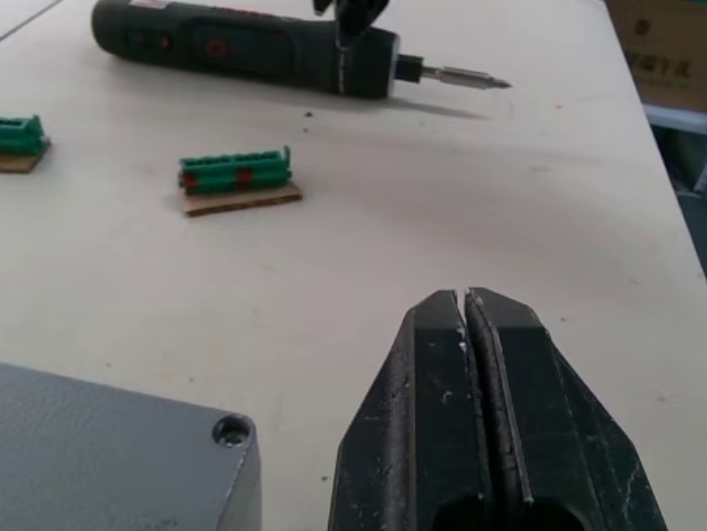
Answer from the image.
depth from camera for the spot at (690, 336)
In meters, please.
0.242 m
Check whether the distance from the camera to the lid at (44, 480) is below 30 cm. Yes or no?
Yes
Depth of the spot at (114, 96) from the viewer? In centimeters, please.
34.1 cm
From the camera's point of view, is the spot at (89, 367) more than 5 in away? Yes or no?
Yes
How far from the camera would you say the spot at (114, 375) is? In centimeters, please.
21.0 cm
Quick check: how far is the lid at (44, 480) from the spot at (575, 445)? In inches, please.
4.2 in
